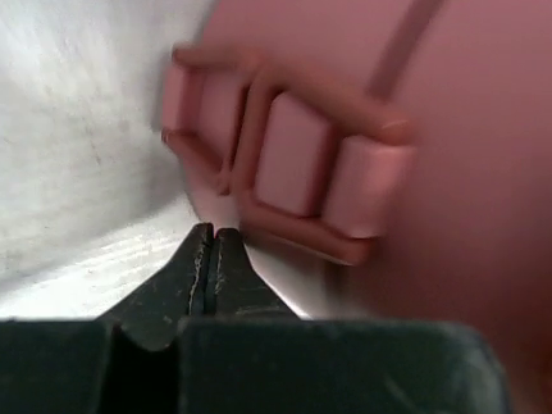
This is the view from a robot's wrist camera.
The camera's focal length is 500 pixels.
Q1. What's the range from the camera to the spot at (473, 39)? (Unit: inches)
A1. 3.4 in.

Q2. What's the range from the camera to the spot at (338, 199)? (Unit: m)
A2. 0.097 m.

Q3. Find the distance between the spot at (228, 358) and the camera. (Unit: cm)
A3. 3.3 cm.

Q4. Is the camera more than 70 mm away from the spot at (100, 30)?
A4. Yes.

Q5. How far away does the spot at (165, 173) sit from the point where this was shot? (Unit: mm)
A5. 158 mm.

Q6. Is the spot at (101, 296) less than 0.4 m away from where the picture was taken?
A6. Yes.

